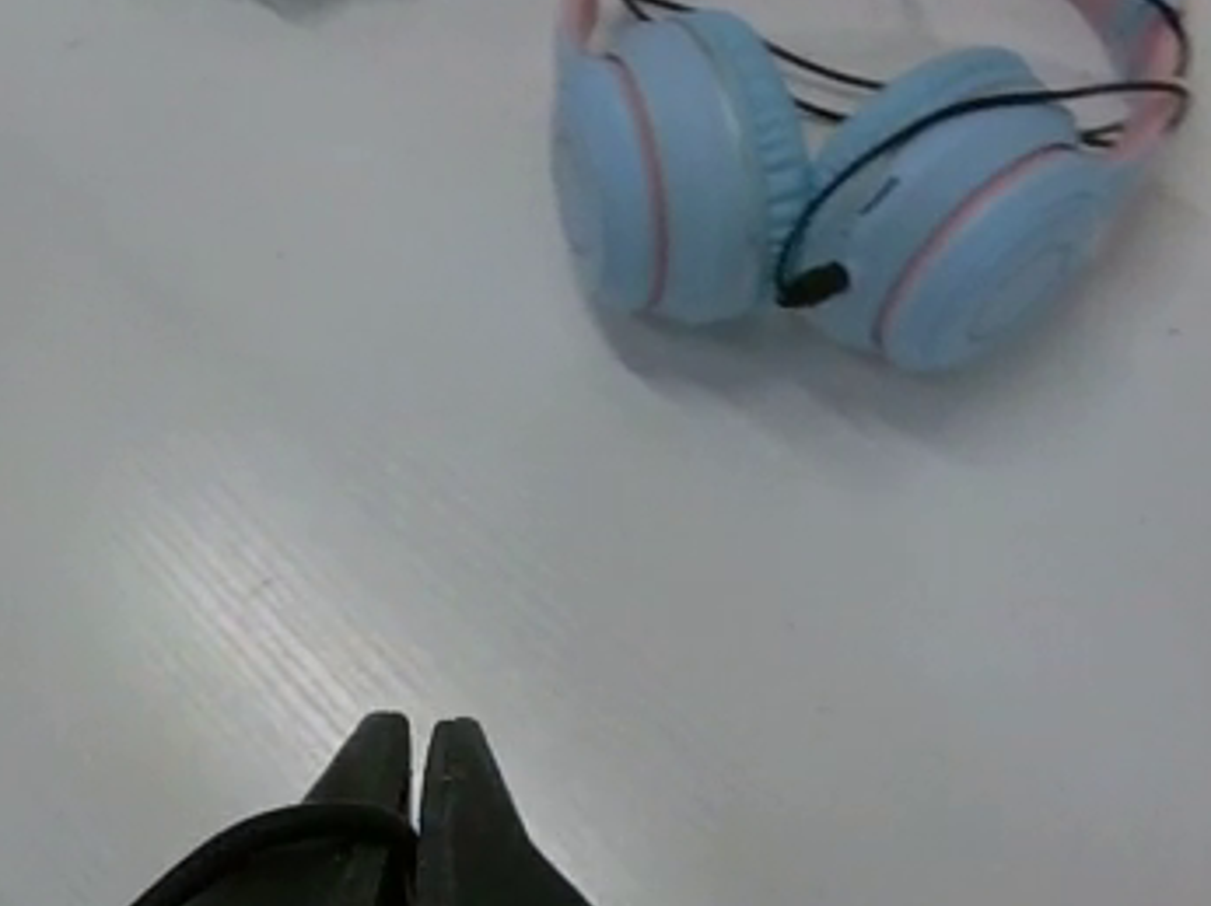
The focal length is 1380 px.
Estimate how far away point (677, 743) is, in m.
0.36
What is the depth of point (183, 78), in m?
0.46
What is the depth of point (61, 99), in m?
0.46
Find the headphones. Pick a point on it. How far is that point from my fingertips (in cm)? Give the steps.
Where the fingertips would meet: pixel (420, 747), depth ≈ 14.9 cm
Headphones: pixel (946, 215), depth ≈ 32.7 cm
Forward = object depth - fingertip depth = 32.7 - 14.9 = 17.8 cm
Right of the fingertips ≈ 11.9 cm
Down from the fingertips ≈ -10.4 cm
Total distance = √(forward² + right² + down²) = √(17.8² + 11.9² + (-10.4)²) = 23.8 cm
